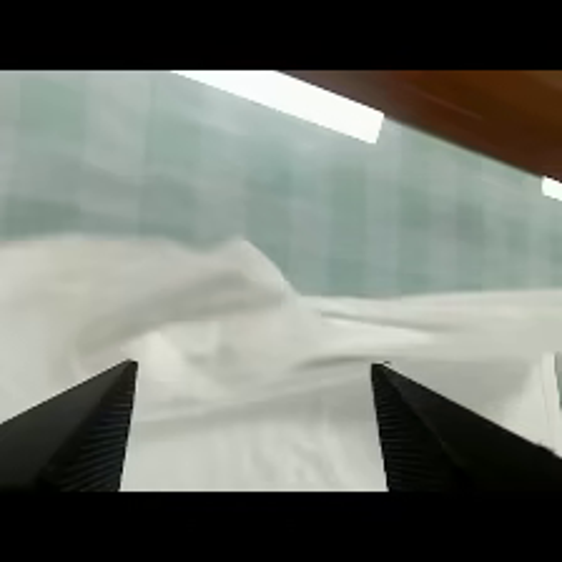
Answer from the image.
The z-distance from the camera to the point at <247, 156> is 41 centimeters.
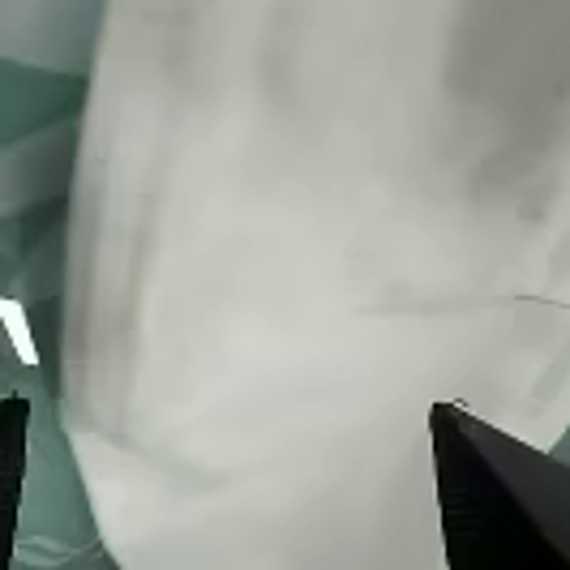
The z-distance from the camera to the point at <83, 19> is 16 centimeters.
